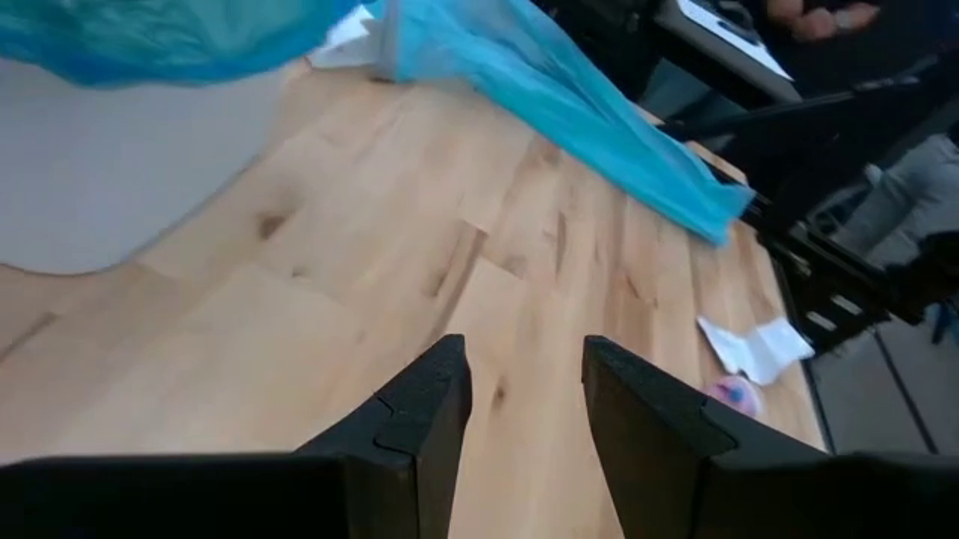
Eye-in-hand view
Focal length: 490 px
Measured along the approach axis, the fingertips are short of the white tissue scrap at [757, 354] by 31.4 cm.
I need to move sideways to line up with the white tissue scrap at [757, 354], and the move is 25.1 cm right.
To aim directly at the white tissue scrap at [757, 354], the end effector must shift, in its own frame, down.
